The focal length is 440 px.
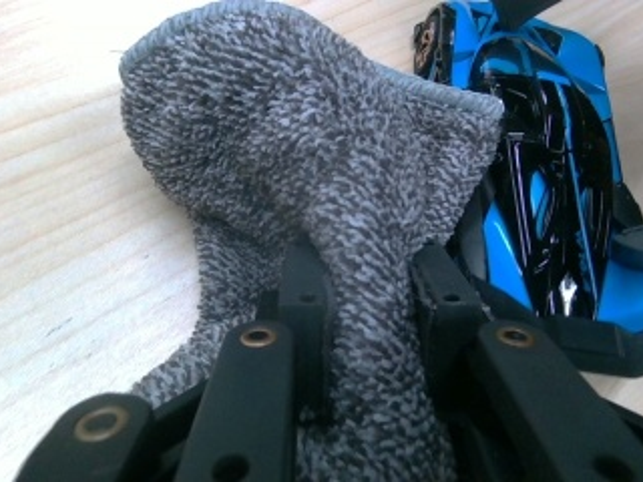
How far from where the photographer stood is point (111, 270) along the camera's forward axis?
0.400ft

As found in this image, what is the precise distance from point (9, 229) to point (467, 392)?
0.125 metres

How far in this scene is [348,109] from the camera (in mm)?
87

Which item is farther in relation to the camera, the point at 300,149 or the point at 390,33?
the point at 390,33

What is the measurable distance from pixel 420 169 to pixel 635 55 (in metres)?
0.189

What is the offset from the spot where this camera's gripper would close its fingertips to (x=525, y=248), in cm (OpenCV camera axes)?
(4.7, -0.6, 0.5)

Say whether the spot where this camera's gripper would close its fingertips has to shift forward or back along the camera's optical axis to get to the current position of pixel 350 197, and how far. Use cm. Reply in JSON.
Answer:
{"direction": "back", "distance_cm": 3.0}

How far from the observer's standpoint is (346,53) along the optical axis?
0.091 metres

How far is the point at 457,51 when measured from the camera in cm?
14.9

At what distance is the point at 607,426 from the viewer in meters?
0.050

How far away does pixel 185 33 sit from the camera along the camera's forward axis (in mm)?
87

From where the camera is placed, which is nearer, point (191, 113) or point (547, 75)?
point (191, 113)

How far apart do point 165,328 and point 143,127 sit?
0.055 metres

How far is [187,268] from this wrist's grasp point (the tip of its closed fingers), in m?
0.049

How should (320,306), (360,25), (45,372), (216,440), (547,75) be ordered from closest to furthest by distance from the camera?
(216,440)
(320,306)
(45,372)
(547,75)
(360,25)

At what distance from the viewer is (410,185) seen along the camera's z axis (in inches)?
3.59

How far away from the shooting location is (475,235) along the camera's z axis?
0.323ft

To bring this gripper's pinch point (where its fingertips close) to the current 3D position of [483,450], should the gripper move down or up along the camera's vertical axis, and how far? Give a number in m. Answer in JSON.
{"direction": "down", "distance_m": 0.024}

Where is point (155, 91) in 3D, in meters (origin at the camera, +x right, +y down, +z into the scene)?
(-0.035, -0.031, 0.091)

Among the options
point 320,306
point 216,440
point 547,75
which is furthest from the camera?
point 547,75

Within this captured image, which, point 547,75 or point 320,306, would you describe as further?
point 547,75

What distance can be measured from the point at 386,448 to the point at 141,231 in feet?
0.306

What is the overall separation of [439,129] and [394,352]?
54 millimetres

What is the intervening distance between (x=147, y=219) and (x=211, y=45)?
6.2 cm

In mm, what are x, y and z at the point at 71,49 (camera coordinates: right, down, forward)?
(-86, -66, 147)

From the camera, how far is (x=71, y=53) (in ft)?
0.482

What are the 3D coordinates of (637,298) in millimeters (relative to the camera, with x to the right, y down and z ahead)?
(83, 15, 114)
